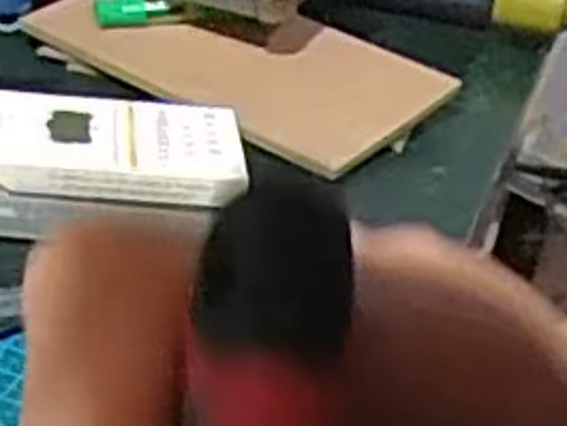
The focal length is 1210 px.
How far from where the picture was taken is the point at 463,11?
577mm

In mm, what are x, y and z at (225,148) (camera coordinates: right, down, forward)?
(-21, -23, 431)

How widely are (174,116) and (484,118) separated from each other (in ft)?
0.444

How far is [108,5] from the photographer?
515 mm

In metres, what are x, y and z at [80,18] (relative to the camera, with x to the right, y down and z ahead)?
(-0.086, -0.083, 0.514)

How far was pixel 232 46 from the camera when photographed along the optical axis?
0.500m

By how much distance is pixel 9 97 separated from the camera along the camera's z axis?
0.435 m

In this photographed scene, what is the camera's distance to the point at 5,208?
1.256ft

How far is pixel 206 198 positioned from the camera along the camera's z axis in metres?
0.409

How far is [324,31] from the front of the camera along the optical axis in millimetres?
511

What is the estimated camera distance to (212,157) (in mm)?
421

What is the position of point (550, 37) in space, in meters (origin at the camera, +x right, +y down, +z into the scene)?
(0.125, -0.082, 0.588)

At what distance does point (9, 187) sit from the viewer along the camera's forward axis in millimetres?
397
